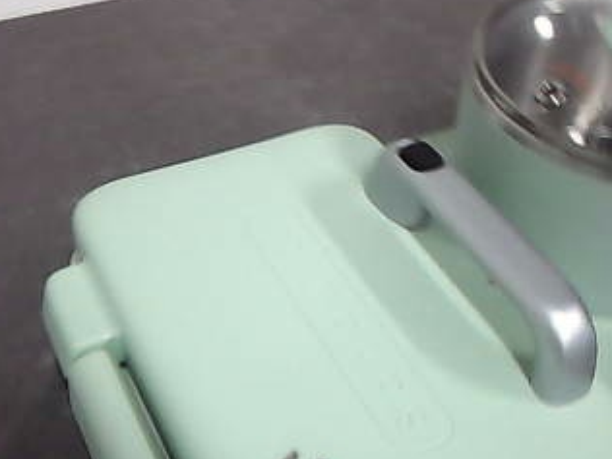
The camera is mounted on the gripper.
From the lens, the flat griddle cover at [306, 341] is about 36.0 cm away.
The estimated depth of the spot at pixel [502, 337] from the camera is 36.5 cm.
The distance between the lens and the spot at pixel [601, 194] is 37.9 cm.
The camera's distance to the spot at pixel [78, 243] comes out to 40.5 cm.
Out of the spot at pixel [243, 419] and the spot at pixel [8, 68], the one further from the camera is the spot at pixel [8, 68].
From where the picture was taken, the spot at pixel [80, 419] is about 36.5 cm away.
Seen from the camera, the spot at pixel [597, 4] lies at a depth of 46.5 cm.
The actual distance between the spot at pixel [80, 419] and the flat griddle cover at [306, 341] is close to 10.1 cm.
